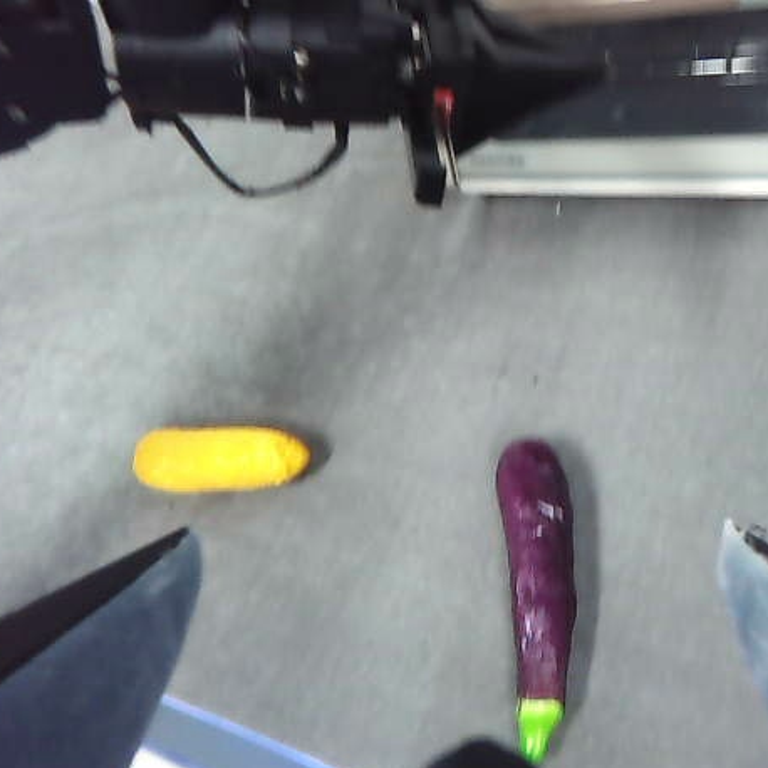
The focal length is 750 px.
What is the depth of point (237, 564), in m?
0.502
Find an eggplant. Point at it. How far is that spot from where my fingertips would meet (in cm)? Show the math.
Where the fingertips would meet: at (470, 546), depth: about 13.4 cm
Eggplant: at (539, 564), depth: about 39.0 cm
Ahead = object depth - fingertip depth = 39.0 - 13.4 = 25.6 cm
Right of the fingertips: about 3.5 cm
Down from the fingertips: about 5.9 cm
Total distance = sqrt(ahead^2 + right^2 + down^2) = sqrt(25.6^2 + 3.5^2 + 5.9^2) = 26.5 cm
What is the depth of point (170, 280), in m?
0.660
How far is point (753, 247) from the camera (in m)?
0.472
